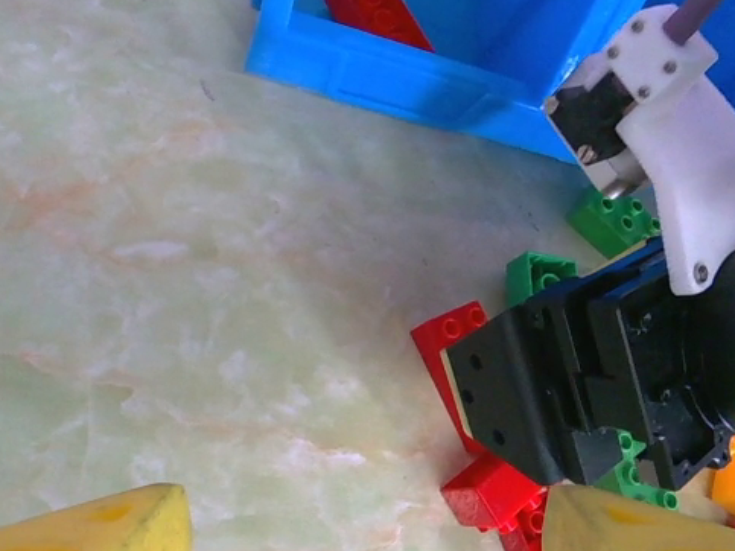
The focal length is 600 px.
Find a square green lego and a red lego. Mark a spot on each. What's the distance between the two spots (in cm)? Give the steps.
Square green lego: at (533, 271), depth: about 31.7 cm
Red lego: at (364, 0), depth: about 31.8 cm
Difference across the image: about 17.0 cm
Depth difference = 31.8 - 31.7 = 0.1 cm
Total distance = sqrt(difference across the image^2 + depth difference^2) = sqrt(17.0^2 + 0.1^2) = 17.0 cm
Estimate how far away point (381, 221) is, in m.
0.31
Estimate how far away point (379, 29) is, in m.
0.31
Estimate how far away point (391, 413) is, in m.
0.28
